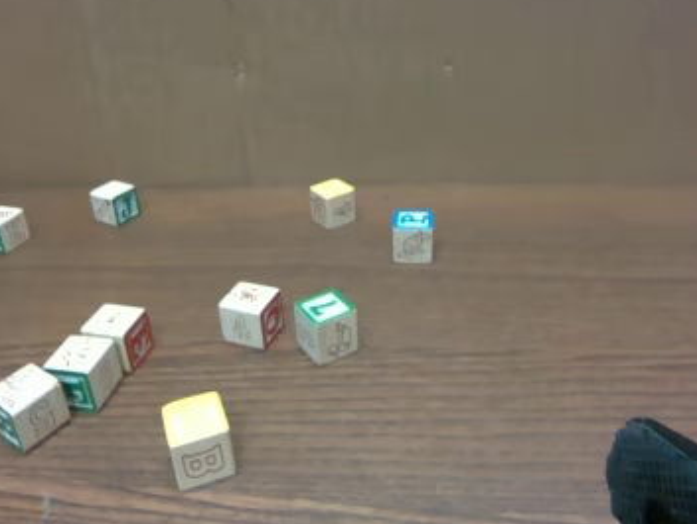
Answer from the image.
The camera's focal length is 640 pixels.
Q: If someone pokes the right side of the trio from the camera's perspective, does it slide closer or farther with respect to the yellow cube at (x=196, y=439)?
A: farther
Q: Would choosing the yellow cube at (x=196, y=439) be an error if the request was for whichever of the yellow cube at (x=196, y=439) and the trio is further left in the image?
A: yes
